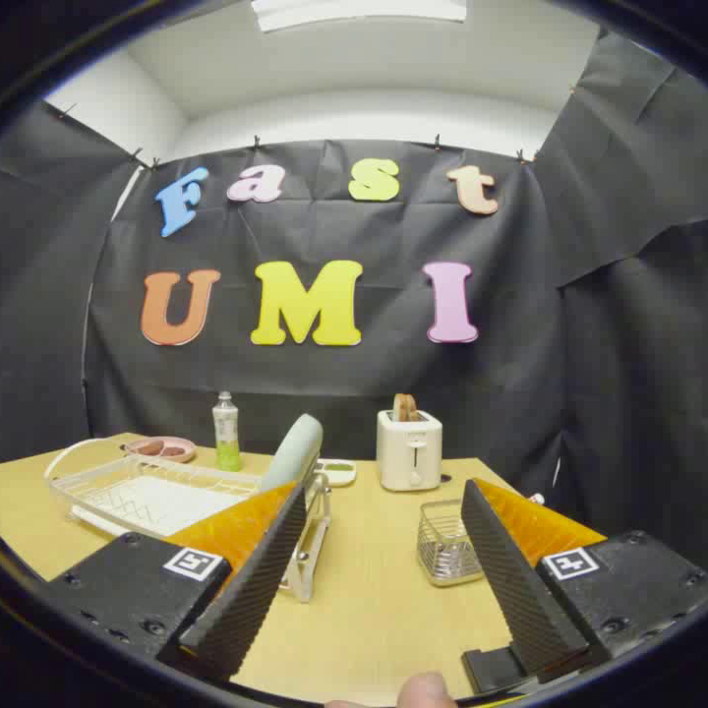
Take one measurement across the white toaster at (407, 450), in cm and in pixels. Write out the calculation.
Physical size: about 12.9 cm
Edge pixels: (377, 450), (441, 450)
Size in the image = 441 - 377 = 64 px
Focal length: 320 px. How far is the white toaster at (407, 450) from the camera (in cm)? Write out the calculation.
Depth = focal length * physical size / size in the image = 320 * 12.9 / 64 = 64.5 cm
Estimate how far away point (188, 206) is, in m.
0.874
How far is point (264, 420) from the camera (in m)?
0.894
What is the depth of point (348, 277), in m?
0.937
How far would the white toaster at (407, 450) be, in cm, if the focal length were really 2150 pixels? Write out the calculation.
Depth = focal length * physical size / size in the image = 2150 * 12.9 / 64 = 433.4 cm
